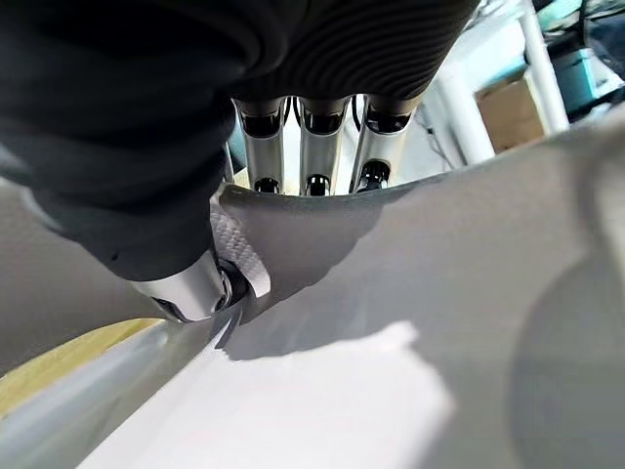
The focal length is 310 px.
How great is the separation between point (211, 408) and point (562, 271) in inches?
3.82

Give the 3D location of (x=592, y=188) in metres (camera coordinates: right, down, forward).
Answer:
(0.085, -0.018, 0.089)

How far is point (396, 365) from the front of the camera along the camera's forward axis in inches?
3.45

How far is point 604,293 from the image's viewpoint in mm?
61

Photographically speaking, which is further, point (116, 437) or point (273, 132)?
point (273, 132)

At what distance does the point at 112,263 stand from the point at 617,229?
127 mm

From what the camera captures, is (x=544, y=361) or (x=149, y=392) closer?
(x=544, y=361)

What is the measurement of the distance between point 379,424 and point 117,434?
64 millimetres

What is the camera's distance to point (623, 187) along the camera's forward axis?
3.35 inches

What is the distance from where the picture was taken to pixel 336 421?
70mm

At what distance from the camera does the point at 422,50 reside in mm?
58

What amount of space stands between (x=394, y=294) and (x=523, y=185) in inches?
1.56

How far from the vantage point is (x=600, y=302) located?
0.201 feet

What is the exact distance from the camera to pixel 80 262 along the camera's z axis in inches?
3.32

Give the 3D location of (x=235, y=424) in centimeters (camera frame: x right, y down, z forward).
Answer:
(-1.5, 4.1, 7.3)

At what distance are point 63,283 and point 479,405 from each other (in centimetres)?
11.1

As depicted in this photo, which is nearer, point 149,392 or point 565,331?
point 565,331

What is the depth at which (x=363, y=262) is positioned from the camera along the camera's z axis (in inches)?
3.38

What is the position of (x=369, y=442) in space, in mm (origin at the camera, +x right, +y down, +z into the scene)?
(15, 41, 65)

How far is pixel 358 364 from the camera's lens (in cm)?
8.4
